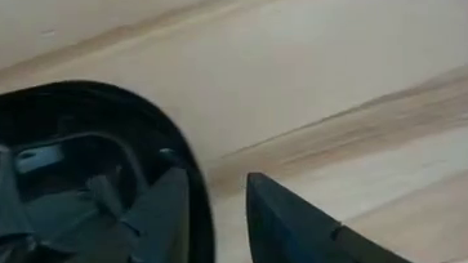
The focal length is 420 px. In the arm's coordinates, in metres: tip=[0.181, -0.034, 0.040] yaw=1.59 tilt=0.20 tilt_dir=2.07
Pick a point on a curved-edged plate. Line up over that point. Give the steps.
Curved-edged plate: pixel (47, 183)
Going straight down, the gripper lands at: (191, 139)
Offset right in the picture ≈ -0.051 m
Offset up in the picture ≈ -0.012 m
Picture right, in the arm's axes = (cos(yaw), sin(yaw)) = (cos(1.59), sin(1.59)) = (-0.019, 1.000)
Picture up, in the arm's axes = (-sin(yaw), cos(yaw)) = (-1.000, -0.019)
Move = offset right * picture right + offset up * picture up = -0.051 * (-0.019, 1.000) + (-0.012) * (-1.000, -0.019) = (0.013, -0.051) m
New position = tip + move = (0.181, -0.034) + (0.013, -0.051) = (0.194, -0.085) m
Distance to move = sqrt(0.013^2 + (-0.051)^2) = 0.053 m
Lined up to begin with (within 0.02 m)? 0.053 >= 0.02, so no
